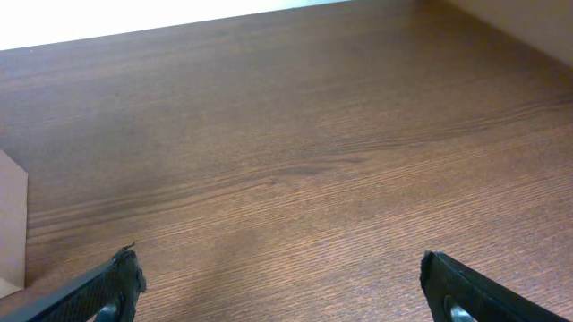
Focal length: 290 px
What's nearer the camera in this picture, the point at (542, 16) or the point at (86, 132)?
the point at (86, 132)

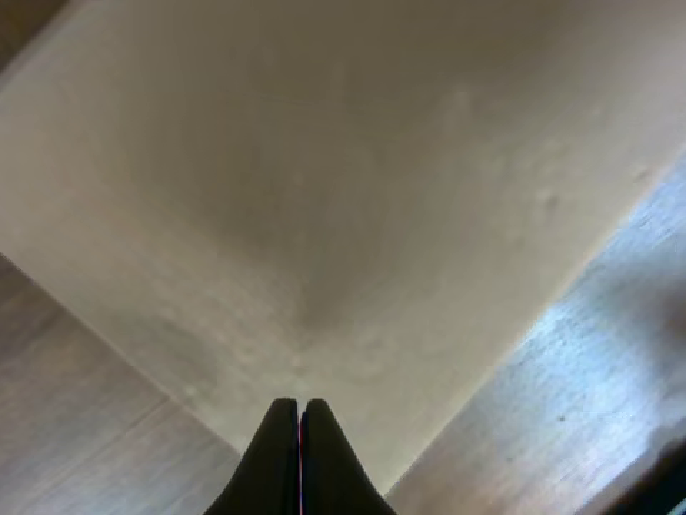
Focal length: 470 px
What's nearer the camera in this picture, the point at (685, 259) or the point at (225, 30)?
the point at (225, 30)

